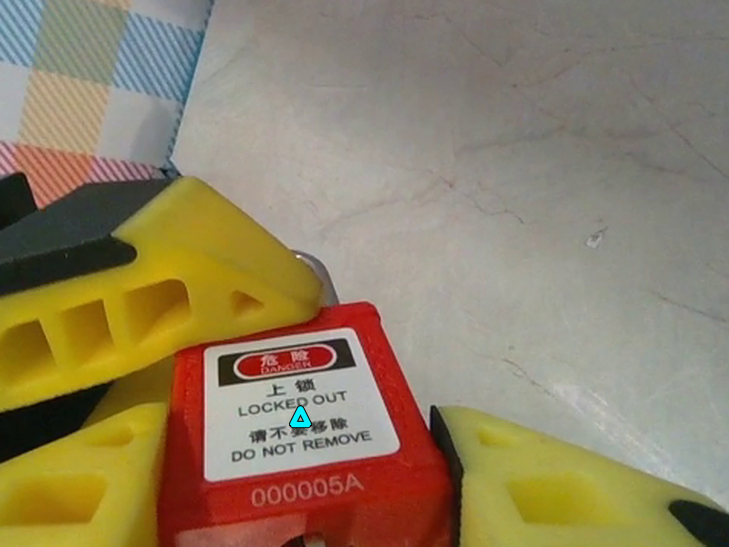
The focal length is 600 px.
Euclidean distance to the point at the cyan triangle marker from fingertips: 0.4 inches
